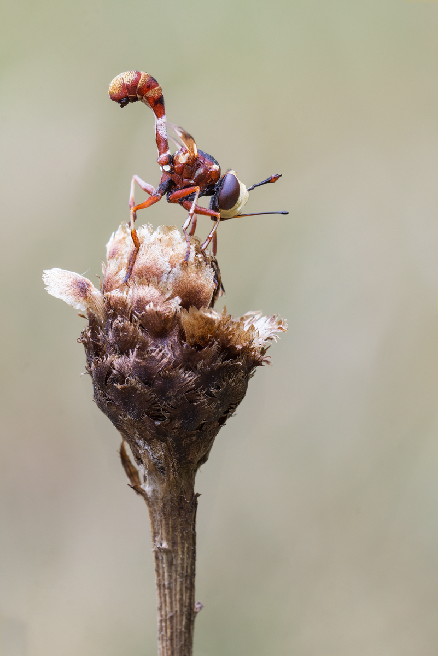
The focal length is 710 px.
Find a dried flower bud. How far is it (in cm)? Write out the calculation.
Location: (163, 347)
Opposite edges: (124, 223), (198, 465)
Size in pixels = √((198 - 124)² + (465 - 223)²) = 253 px
True size ≈ 1.4 cm
Distance from the camera = focal length · true size / size in pixels = 710 · 1.4 / 253 = 3.9 cm
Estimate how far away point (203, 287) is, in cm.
3.9
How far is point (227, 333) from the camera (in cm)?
3.9
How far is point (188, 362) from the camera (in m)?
0.039
